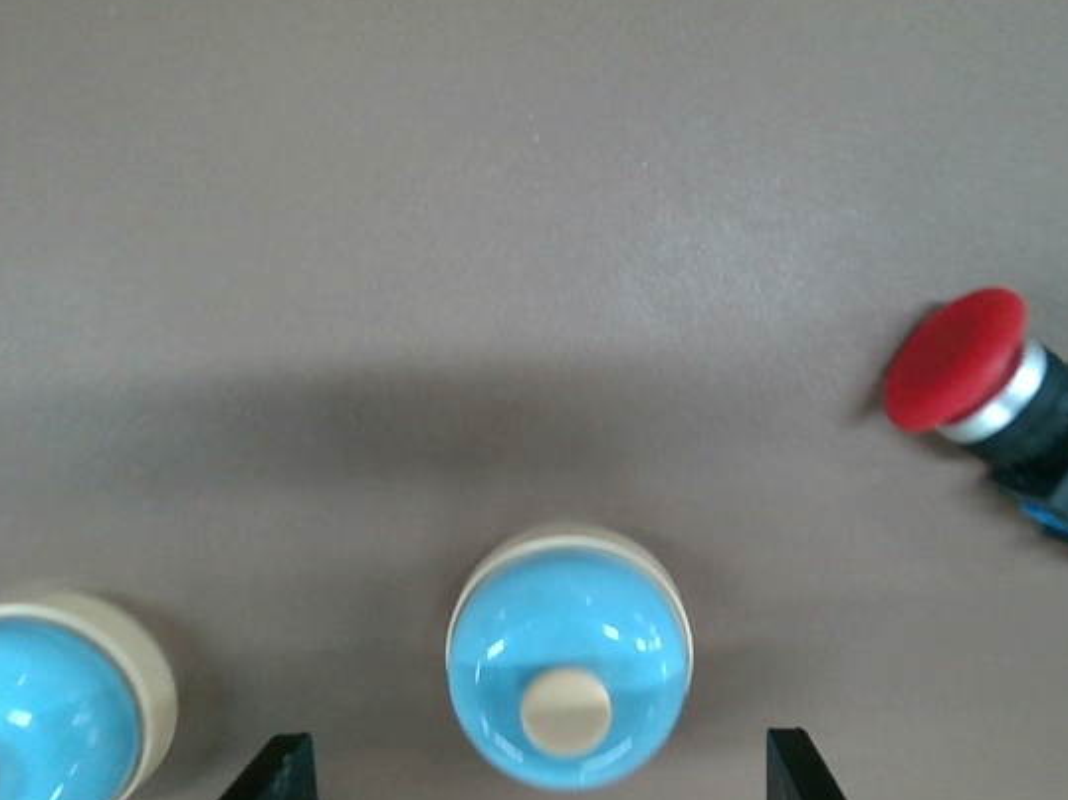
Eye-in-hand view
10 centimetres: is the light blue domed bell seen at (571, 640) wider than that?
no
